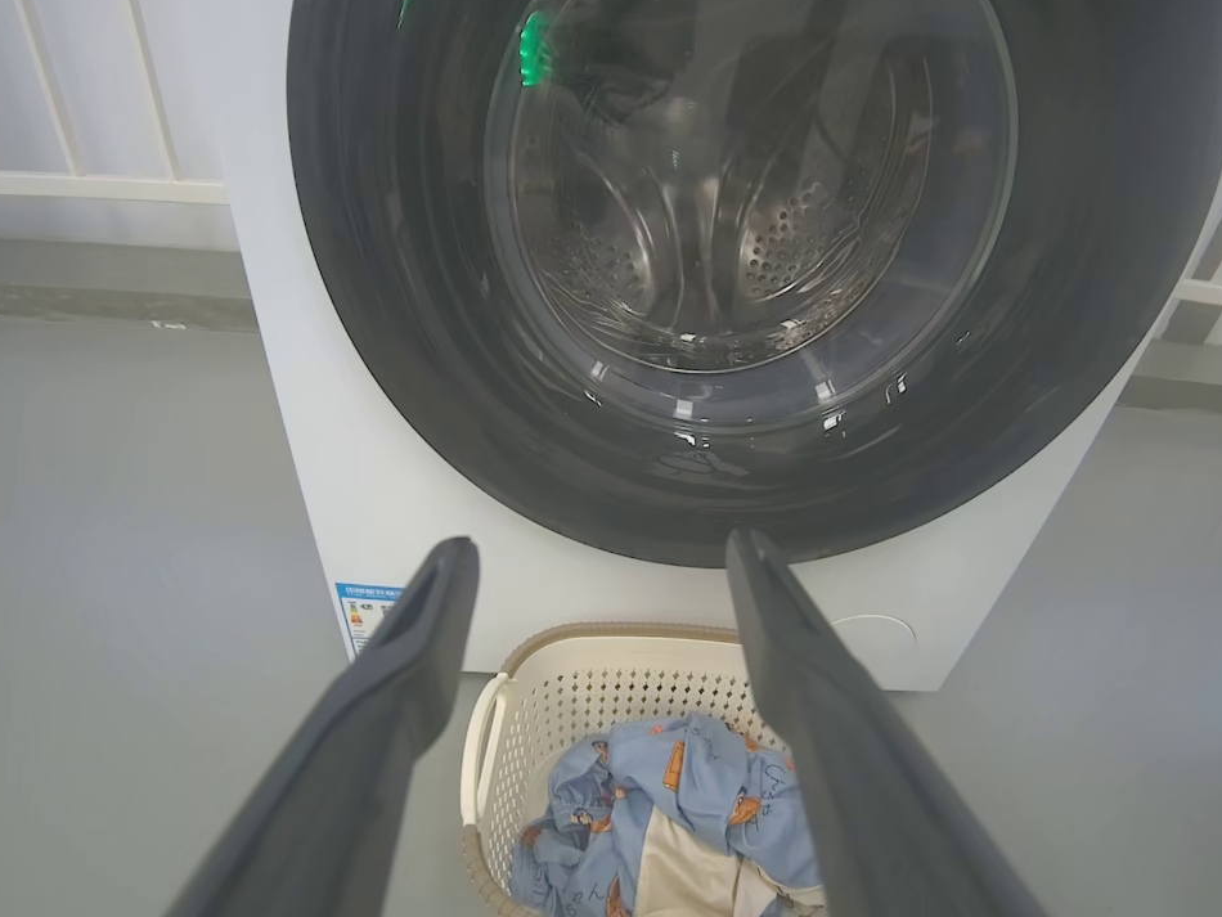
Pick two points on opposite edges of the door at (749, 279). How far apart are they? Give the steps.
Physical size ≈ 46.5 cm
Endpoints: (323, 279), (1175, 279)
Apparent size = 1175 - 323 = 852 px
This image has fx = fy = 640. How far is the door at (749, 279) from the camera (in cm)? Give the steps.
Distance from the camera = focal length * physical size / apparent size = 640 * 46.5 / 852 = 34.9 cm
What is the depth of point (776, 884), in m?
0.429
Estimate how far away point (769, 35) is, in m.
0.346
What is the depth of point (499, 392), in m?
0.405
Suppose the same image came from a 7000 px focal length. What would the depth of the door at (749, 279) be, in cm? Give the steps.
Distance from the camera = focal length * physical size / apparent size = 7000 * 46.5 / 852 = 382.0 cm
